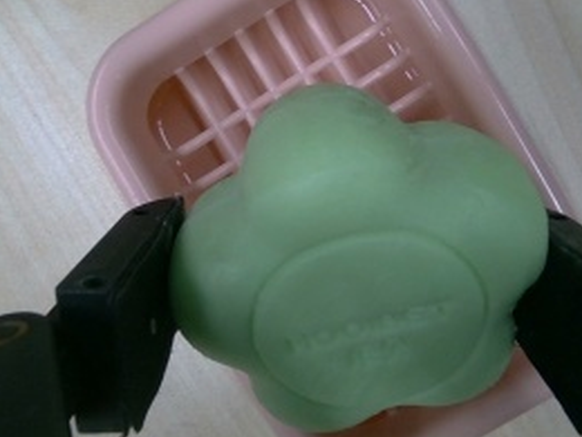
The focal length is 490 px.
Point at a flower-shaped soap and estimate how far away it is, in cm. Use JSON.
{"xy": [361, 252], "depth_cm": 7.0}
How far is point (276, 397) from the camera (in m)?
0.080
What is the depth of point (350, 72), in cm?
12.2
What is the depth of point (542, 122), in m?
0.138
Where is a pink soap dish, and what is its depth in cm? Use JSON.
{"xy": [323, 12], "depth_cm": 11.9}
